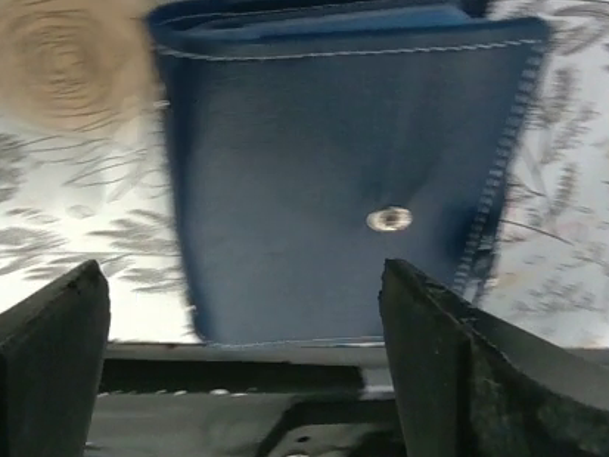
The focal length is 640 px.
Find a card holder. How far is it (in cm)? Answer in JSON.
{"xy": [339, 151], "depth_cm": 13.8}
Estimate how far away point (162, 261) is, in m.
0.187
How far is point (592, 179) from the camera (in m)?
0.197
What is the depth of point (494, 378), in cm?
8.4
